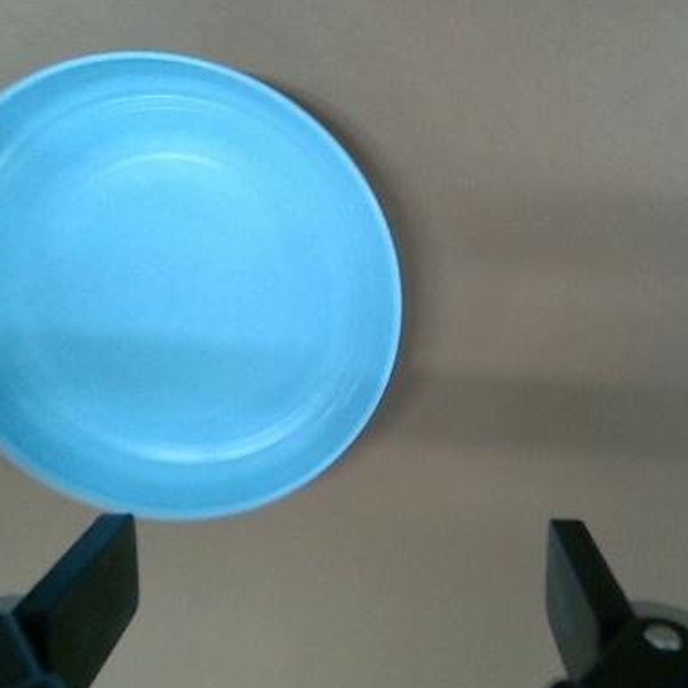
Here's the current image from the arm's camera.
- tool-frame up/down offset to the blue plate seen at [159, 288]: 4.0 cm up
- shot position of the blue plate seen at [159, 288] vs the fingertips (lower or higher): higher
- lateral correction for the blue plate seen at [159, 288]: left
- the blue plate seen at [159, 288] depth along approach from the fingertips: 14.6 cm
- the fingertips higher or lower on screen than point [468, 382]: lower
